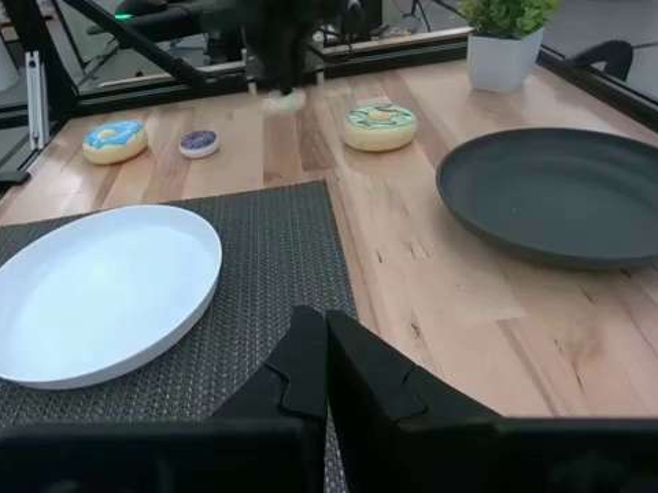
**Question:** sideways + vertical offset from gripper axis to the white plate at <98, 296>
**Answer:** left 6.2 inches; down 4.1 inches

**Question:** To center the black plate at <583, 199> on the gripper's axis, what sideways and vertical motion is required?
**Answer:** right 9.4 inches; down 1.3 inches

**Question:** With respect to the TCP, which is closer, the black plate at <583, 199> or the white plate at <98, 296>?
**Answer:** the white plate

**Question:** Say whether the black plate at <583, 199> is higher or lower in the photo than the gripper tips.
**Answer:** higher

